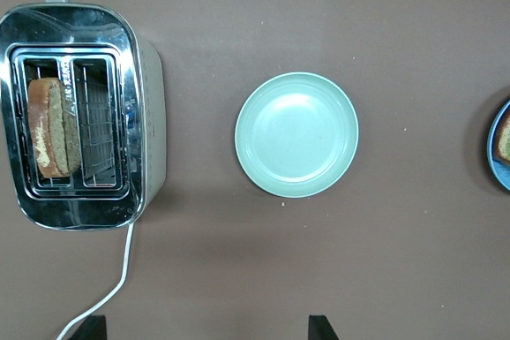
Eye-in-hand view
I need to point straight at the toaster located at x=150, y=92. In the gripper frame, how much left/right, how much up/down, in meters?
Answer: 0.089 meters left, 0.163 meters up
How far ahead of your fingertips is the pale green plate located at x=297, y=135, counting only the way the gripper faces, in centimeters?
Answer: roughly 41.1 centimeters
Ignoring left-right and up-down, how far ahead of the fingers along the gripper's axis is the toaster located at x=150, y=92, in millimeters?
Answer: roughly 271 millimeters
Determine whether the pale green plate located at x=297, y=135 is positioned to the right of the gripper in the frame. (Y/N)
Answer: Y
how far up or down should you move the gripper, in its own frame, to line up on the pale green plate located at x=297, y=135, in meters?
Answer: 0.121 meters up
